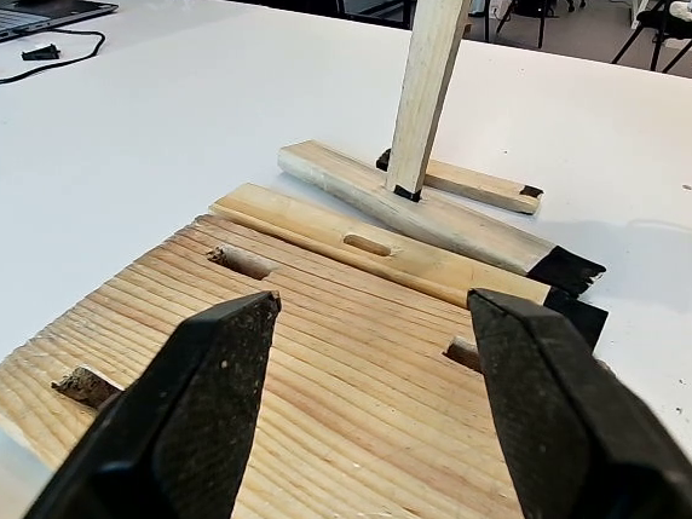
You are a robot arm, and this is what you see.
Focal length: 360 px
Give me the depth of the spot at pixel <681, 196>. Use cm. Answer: 27.8 cm
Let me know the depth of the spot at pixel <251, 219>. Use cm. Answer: 22.7 cm
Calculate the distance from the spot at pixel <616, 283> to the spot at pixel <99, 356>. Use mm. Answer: 276 mm
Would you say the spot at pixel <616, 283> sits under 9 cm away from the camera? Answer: no
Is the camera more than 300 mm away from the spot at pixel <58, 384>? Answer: no
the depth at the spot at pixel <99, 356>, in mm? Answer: 157 mm
